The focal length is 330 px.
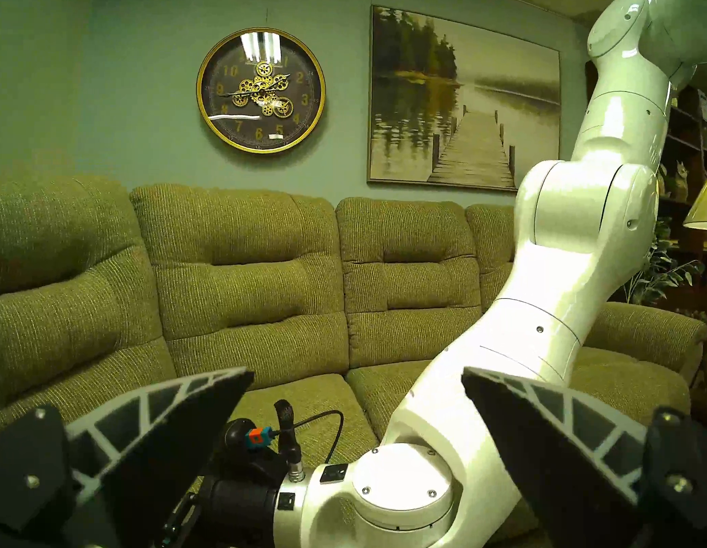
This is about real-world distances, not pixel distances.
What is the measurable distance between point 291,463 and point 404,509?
0.305ft

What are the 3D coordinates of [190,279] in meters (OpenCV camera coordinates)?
(-0.482, 0.015, 0.953)

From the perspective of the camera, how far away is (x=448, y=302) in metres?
1.362

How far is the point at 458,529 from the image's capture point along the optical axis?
19.5 centimetres

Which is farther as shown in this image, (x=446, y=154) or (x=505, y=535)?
(x=446, y=154)

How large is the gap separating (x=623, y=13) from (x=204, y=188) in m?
1.134

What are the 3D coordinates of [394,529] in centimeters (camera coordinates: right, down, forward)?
(2.7, 16.9, 19.7)

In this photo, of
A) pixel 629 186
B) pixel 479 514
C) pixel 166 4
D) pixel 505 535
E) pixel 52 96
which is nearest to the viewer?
pixel 479 514

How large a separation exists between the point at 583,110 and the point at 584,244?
7.538 ft

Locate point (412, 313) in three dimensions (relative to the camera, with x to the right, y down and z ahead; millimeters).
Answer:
(238, 157, 1322)

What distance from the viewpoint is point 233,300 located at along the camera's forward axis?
1015 mm

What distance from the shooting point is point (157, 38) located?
1368 millimetres

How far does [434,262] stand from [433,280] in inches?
3.39

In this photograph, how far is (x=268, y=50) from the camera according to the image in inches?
57.11

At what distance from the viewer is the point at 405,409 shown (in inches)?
10.39

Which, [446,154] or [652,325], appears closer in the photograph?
[652,325]

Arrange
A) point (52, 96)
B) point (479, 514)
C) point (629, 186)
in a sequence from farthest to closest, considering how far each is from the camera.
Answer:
point (52, 96)
point (629, 186)
point (479, 514)

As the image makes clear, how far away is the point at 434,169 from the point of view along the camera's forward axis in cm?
173.6

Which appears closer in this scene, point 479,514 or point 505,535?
point 479,514

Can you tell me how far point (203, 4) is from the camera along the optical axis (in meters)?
1.384

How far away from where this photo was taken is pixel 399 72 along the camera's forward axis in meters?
1.614

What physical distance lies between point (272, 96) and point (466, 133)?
1.024 metres

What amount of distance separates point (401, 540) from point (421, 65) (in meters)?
1.936
